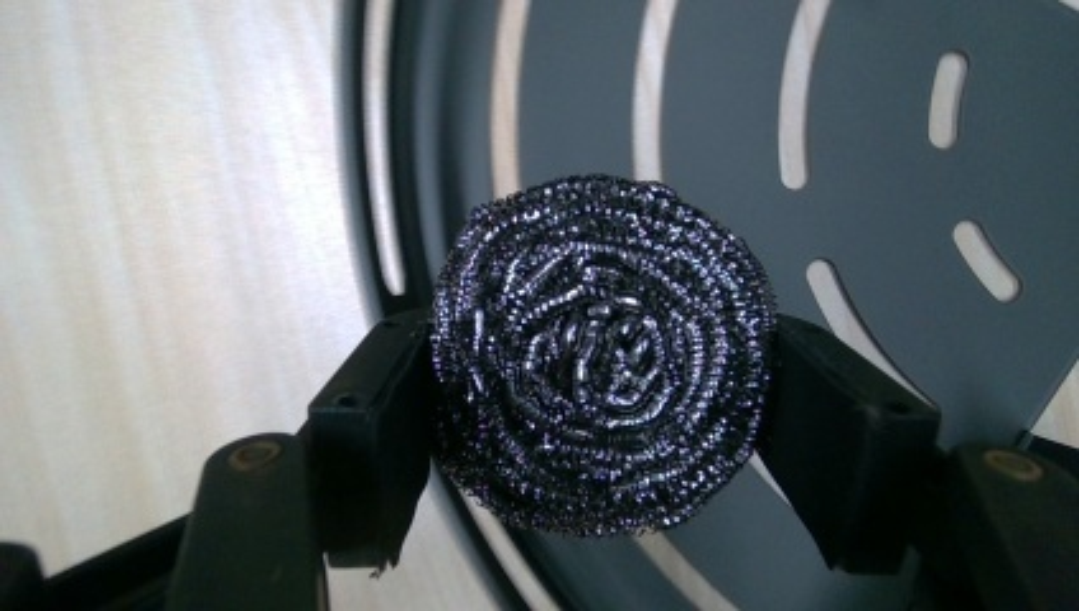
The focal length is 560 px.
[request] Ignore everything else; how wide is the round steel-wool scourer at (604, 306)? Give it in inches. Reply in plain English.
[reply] Just about 1.8 inches.
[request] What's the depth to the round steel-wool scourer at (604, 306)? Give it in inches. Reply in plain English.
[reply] Estimated at 2.9 inches.
